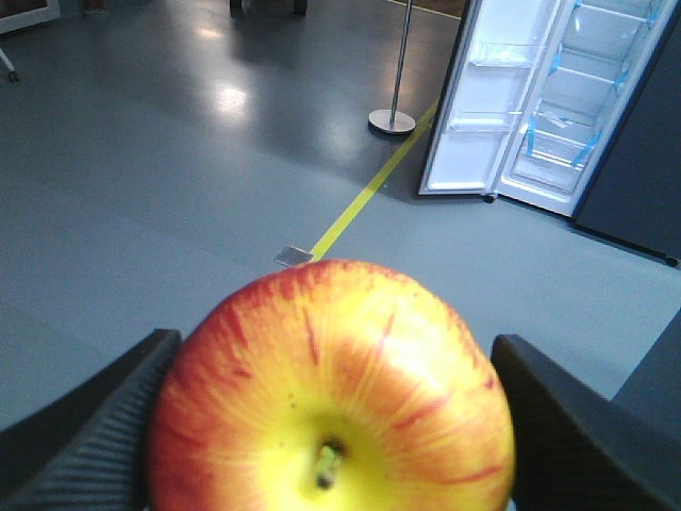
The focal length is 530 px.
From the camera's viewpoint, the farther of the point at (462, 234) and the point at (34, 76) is the point at (34, 76).
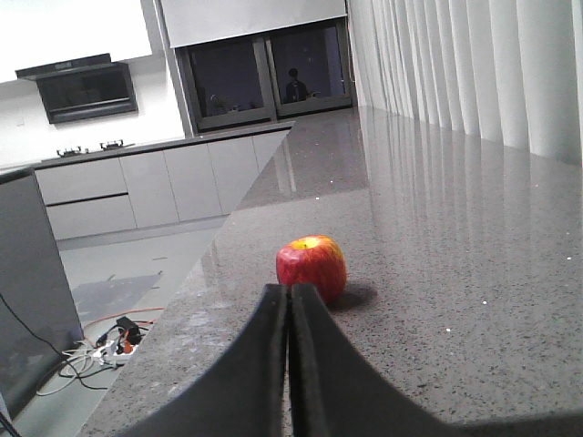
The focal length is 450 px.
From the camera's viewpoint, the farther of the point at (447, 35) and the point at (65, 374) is the point at (65, 374).
